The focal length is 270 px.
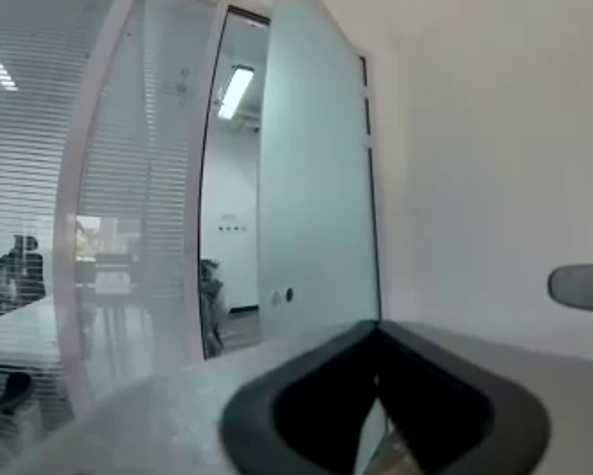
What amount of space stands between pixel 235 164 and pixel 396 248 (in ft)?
2.982

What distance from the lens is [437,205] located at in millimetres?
1269

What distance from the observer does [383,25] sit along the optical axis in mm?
1434

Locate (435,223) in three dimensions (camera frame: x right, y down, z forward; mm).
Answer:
(723, -59, 1283)

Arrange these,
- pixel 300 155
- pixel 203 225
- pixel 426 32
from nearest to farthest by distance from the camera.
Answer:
1. pixel 300 155
2. pixel 203 225
3. pixel 426 32

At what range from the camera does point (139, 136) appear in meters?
0.889

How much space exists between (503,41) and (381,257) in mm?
1279

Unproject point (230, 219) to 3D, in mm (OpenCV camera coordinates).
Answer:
(-256, -66, 1055)

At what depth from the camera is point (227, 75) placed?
1.044 m

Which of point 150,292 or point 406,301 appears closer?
point 150,292

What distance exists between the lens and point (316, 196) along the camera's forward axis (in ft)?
3.046

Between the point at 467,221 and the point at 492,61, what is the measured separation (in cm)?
83.2

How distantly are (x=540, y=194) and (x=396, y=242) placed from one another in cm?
75.5

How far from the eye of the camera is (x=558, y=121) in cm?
68.7

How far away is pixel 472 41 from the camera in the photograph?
3.173ft

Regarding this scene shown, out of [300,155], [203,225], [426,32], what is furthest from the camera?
[426,32]

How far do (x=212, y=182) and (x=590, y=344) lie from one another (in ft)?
5.259

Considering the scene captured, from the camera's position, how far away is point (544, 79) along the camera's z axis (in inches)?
27.57

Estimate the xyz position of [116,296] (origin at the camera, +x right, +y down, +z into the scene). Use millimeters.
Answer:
(-599, 207, 859)

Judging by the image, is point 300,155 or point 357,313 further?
point 357,313

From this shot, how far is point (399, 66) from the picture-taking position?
143.6 centimetres

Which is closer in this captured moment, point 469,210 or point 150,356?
point 150,356

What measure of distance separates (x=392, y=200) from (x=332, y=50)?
0.840 meters
